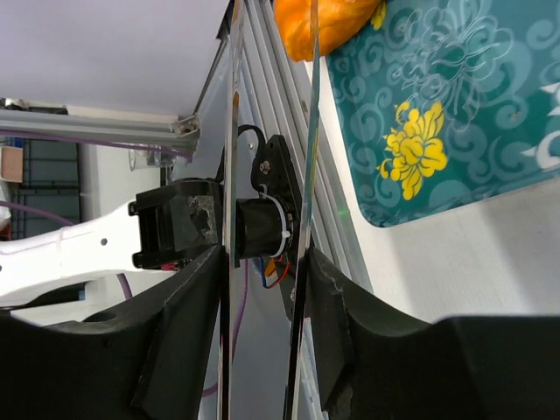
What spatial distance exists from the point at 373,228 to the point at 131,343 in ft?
0.779

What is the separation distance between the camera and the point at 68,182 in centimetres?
202.0

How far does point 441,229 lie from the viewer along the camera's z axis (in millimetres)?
220

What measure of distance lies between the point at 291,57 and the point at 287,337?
0.293m

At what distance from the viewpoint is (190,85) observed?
587 millimetres

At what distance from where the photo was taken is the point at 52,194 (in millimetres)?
1963

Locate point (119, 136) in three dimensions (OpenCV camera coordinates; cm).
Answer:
(-27.6, -13.4, 58.5)

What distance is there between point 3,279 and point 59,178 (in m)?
2.002

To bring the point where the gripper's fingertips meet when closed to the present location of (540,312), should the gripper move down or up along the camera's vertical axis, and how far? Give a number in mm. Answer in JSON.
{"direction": "down", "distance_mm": 34}

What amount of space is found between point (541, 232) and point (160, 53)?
20.71 inches

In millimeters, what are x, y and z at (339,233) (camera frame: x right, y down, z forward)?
(57, 17, 326)

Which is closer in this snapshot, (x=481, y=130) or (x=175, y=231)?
(x=481, y=130)

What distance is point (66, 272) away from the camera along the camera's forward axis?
1.012ft

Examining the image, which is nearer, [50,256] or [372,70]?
[372,70]

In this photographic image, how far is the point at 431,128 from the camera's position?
218mm

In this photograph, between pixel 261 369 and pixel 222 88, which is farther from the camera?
pixel 222 88

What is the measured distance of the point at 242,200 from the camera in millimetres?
349

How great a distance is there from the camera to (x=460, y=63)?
200mm

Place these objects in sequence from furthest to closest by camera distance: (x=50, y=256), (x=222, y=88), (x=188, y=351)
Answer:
(x=222, y=88) > (x=50, y=256) > (x=188, y=351)

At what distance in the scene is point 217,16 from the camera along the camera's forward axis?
1.570ft

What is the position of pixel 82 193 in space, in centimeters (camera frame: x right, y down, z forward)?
(-119.7, -13.0, 205.9)

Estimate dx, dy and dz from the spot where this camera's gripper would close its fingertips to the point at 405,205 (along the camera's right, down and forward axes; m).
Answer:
(0.094, -0.024, 0.090)

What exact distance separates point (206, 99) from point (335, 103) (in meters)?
0.368

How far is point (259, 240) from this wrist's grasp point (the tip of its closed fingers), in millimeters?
187

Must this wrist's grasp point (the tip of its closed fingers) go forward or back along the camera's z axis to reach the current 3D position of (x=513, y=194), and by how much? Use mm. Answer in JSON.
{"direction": "forward", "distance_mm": 33}

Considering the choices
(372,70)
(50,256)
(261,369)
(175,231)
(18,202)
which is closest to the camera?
(372,70)

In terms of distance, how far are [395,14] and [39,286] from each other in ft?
1.250
